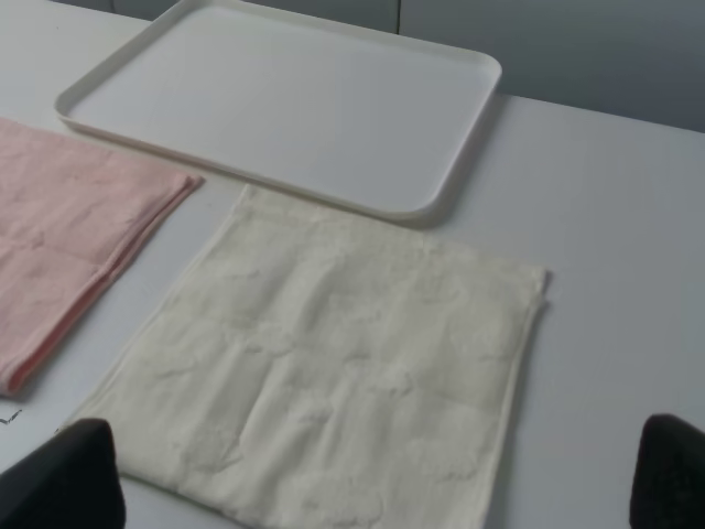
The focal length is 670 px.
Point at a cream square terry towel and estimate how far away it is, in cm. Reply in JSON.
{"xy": [331, 363], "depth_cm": 43.5}
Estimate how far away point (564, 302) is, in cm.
47.0
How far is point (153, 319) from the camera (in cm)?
45.6
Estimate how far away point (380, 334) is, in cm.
45.1
